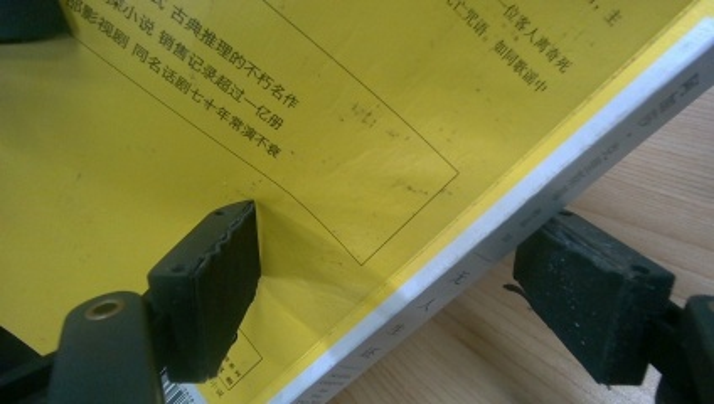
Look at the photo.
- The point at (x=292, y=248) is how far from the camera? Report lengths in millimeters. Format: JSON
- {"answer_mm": 93}
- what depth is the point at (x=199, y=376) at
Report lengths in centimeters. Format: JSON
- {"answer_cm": 6.5}
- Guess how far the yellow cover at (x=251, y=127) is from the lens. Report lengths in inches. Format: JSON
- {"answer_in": 3.8}
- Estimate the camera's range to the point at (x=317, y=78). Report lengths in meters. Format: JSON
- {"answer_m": 0.091}
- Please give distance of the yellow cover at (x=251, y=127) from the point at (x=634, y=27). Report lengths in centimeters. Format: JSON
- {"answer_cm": 9.1}
